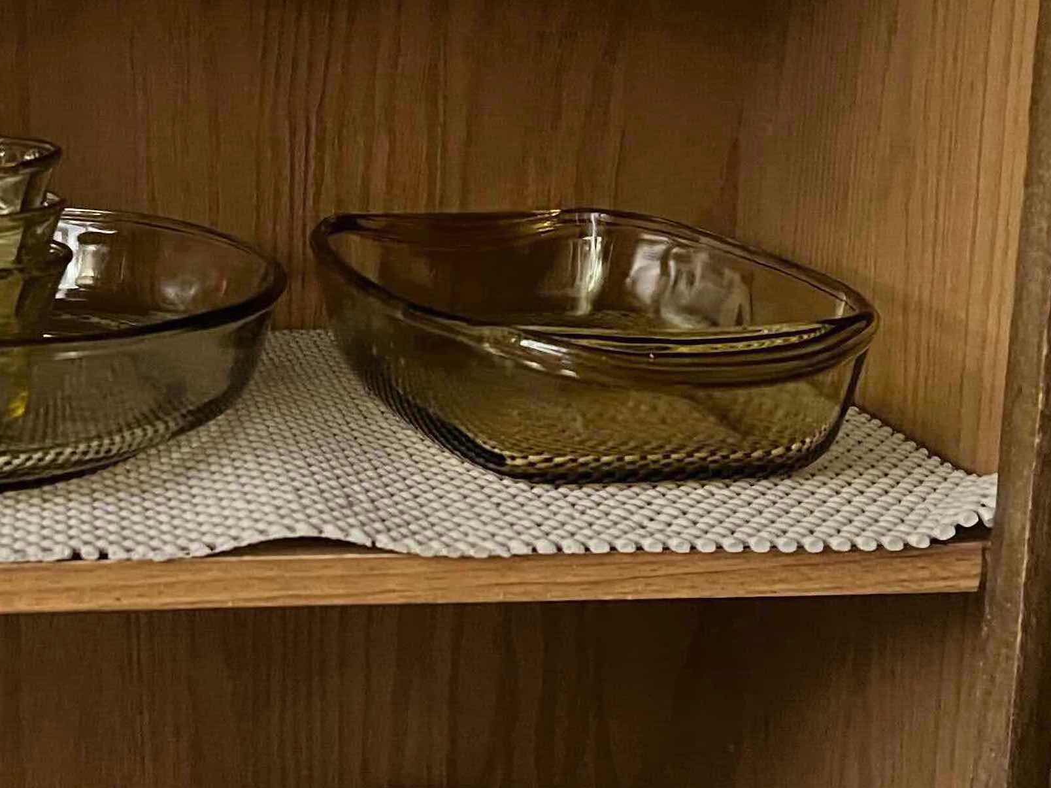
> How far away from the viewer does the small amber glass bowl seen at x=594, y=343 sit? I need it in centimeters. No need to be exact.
105
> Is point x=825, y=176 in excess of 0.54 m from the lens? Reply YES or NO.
YES.
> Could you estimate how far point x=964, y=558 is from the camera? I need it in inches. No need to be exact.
41
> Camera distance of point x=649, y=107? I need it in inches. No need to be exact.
50
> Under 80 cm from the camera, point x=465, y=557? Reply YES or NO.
NO.
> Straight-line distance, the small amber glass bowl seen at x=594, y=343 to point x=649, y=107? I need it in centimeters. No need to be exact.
25
